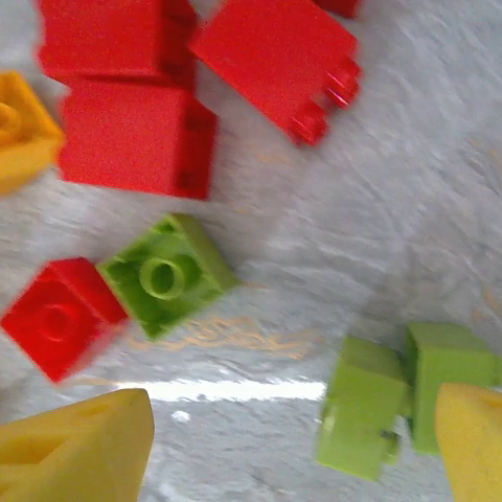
Q1. If the gripper sweeps from the far left of the camera view to the far right, does it pass the red lego at pixel (x=137, y=136) before or after passing its current position?
A1. before

Q2. Does nudging the lime green lego at pixel (x=173, y=271) on its left side, as the camera sees it, move it closer or farther, relative to the red block at pixel (x=68, y=316)?
A2. farther

Q3. Scanning the image like a line of Arabic text, which would you come to first, the lime green lego at pixel (x=173, y=271) or the red block at pixel (x=68, y=316)?
A3. the lime green lego

Q4. A caption banner slides in from one edge of the photo. From which edge, bottom or top, must it come to cover the red lego at pixel (x=137, y=136) before the red block at pixel (x=68, y=316)?
A4. top

Q5. To centre the red lego at pixel (x=137, y=136), which direction would be productive to pan, left or right?
A5. left

